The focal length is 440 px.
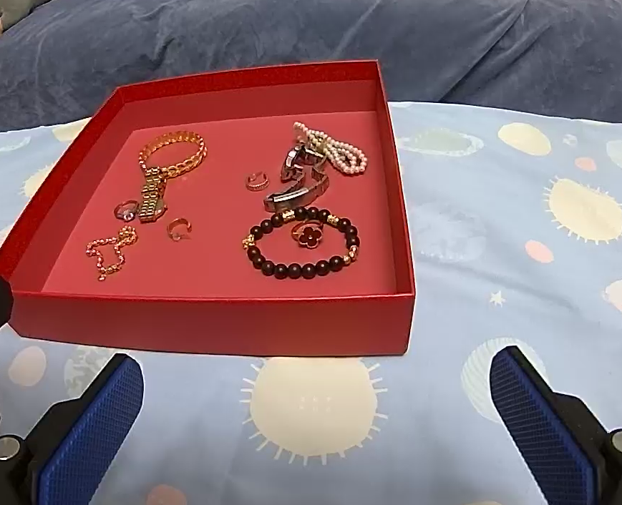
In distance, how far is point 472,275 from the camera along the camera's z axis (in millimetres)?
242

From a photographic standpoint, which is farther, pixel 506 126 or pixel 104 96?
pixel 104 96

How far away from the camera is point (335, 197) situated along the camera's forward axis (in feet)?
0.97

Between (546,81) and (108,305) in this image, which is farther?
(546,81)

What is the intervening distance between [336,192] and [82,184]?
19.9 cm

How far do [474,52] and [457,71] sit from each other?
0.05 metres

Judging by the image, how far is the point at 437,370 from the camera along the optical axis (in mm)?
207

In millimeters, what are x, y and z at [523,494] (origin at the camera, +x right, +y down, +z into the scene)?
(93, 109, 157)

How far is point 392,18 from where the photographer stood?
2.235 ft

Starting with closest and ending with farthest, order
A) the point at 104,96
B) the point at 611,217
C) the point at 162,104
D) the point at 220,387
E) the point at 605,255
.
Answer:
the point at 220,387 < the point at 605,255 < the point at 611,217 < the point at 162,104 < the point at 104,96

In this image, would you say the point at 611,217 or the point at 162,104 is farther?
the point at 162,104

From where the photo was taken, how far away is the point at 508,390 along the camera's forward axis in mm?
96

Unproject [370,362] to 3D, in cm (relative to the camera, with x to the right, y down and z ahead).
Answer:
(2.9, 5.5, 21.4)

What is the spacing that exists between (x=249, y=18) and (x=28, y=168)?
1.696 feet

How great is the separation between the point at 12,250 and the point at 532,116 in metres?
0.43

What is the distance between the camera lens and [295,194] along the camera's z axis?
0.29 metres

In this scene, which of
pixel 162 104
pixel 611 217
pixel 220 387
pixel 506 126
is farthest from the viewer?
pixel 162 104

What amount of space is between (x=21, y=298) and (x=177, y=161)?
183 mm

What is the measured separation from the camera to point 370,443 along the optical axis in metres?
0.18

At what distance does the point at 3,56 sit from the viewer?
0.80 meters

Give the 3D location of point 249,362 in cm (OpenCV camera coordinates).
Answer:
(-3.1, 5.6, 22.0)

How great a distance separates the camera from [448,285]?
240 millimetres

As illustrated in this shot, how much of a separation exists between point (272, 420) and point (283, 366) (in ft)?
0.10
